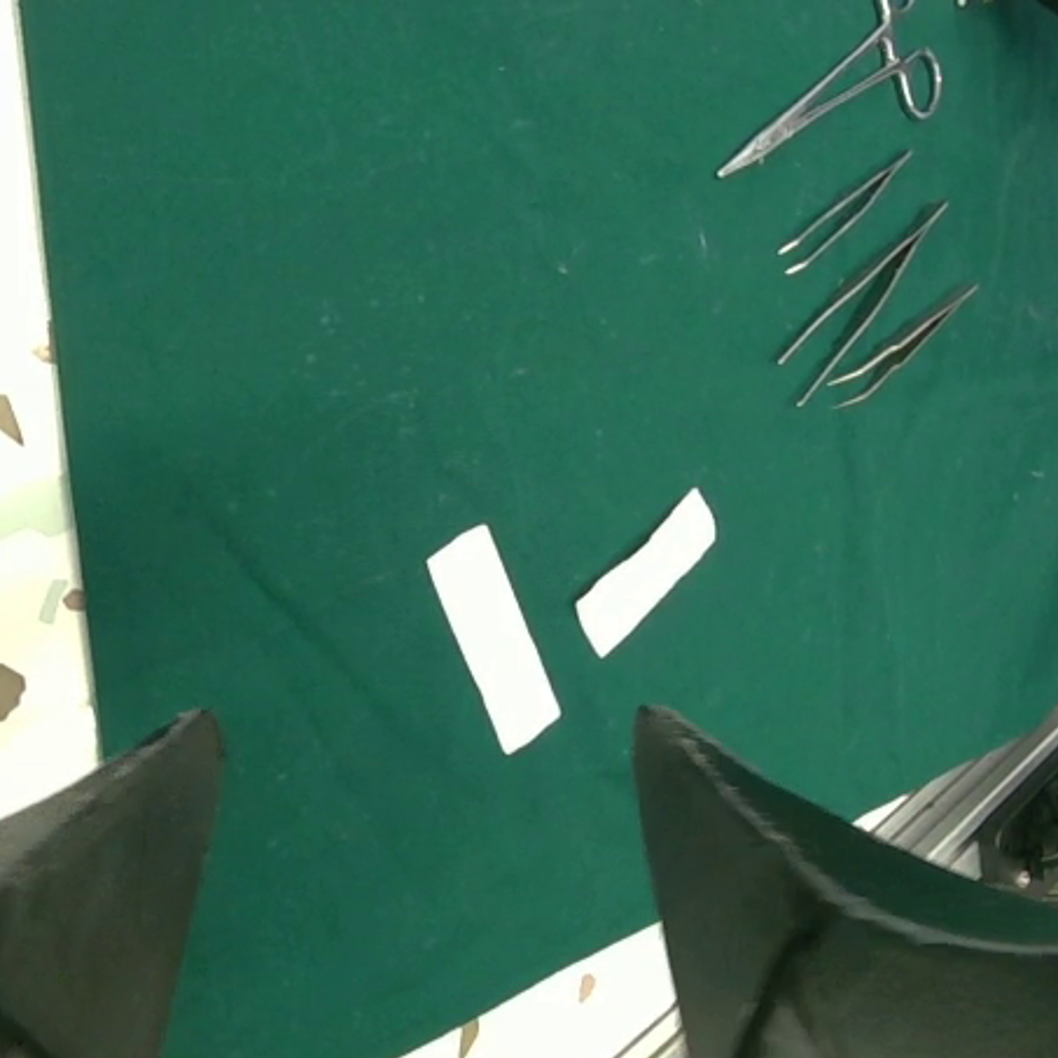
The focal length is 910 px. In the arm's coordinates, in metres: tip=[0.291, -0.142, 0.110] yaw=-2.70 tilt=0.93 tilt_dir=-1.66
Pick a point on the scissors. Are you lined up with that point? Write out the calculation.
Scissors: at (806, 110)
Where the gripper would land if lowered straight down: (218, 639)
Gap right in the image ≈ 0.233 m
Gap up in the image ≈ 0.186 m
Image right, in the arm's axes = (cos(yaw), sin(yaw)) = (cos(-2.70), sin(-2.70)) = (-0.904, -0.427)
Image up, in the arm's axes = (-sin(yaw), cos(yaw)) = (0.427, -0.904)
Move = gap right * image right + gap up * image up = 0.233 * (-0.904, -0.427) + 0.186 * (0.427, -0.904) = (-0.131, -0.268) m
New position = tip + move = (0.291, -0.142) + (-0.131, -0.268) = (0.160, -0.410) m
Length of the move = sqrt((-0.131)^2 + (-0.268)^2) = 0.298 m
Lined up (within 0.02 m)? 0.298 >= 0.02, so no
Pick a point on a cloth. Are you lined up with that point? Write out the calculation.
Cloth: at (407, 274)
Where the gripper would land if lowered straight down: (218, 639)
Gap right in the image ≈ 0.054 m
Gap up in the image ≈ 0.098 m
Image right, in the arm's axes = (cos(yaw), sin(yaw)) = (cos(-2.70), sin(-2.70)) = (-0.904, -0.427)
Image up, in the arm's axes = (-sin(yaw), cos(yaw)) = (0.427, -0.904)
Move = gap right * image right + gap up * image up = 0.054 * (-0.904, -0.427) + 0.098 * (0.427, -0.904) = (-0.007, -0.112) m
New position = tip + move = (0.291, -0.142) + (-0.007, -0.112) = (0.284, -0.254) m
Length of the move = sqrt((-0.007)^2 + (-0.112)^2) = 0.112 m
Lined up (within 0.02 m)? 0.112 >= 0.02, so no
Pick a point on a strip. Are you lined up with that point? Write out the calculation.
Strip: at (470, 578)
Where the gripper would land if lowered straight down: (218, 639)
Gap right in the image ≈ 0.077 m
Gap up in the image ≈ 0.012 m
Image right, in the arm's axes = (cos(yaw), sin(yaw)) = (cos(-2.70), sin(-2.70)) = (-0.904, -0.427)
Image up, in the arm's axes = (-sin(yaw), cos(yaw)) = (0.427, -0.904)
Move = gap right * image right + gap up * image up = 0.077 * (-0.904, -0.427) + 0.012 * (0.427, -0.904) = (-0.064, -0.044) m
New position = tip + move = (0.291, -0.142) + (-0.064, -0.044) = (0.227, -0.186) m
Length of the move = sqrt((-0.064)^2 + (-0.044)^2) = 0.078 m
Lined up (within 0.02 m)? 0.078 >= 0.02, so no
